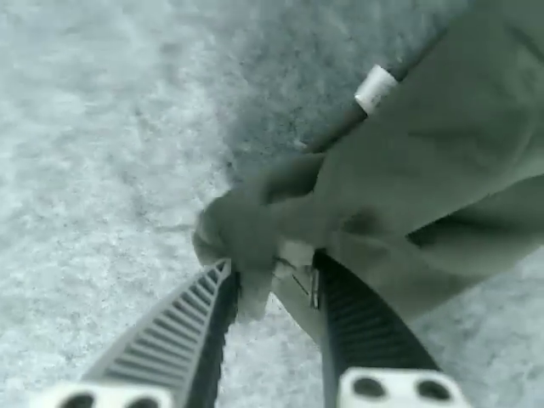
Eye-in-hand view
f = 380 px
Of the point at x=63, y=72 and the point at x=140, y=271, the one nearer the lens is the point at x=63, y=72.
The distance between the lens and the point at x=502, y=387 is 222 millimeters.
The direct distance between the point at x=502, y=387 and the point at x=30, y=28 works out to 293 millimeters.
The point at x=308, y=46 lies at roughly 147 millimeters from the camera.
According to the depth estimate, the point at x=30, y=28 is 141 millimeters from the camera.
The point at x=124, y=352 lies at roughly 85 millimeters from the camera.
